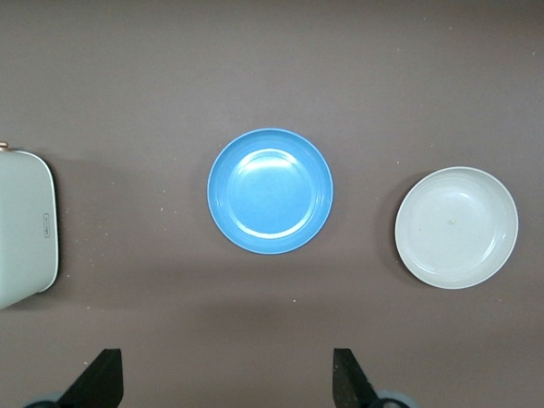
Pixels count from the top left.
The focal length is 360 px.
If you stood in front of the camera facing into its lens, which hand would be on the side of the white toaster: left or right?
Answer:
right
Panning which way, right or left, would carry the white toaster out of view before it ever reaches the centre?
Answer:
right
